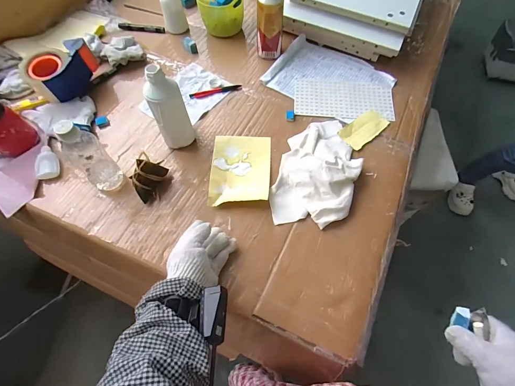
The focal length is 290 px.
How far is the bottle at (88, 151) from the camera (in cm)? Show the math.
Edges: (60, 120), (113, 190)
Actual size ≈ 15.7 cm
Apparent size = √((113 - 60)² + (190 - 120)²) = 88 px
Distance from the camera = focal length · actual size / apparent size = 290 · 15.7 / 88 = 51.7 cm
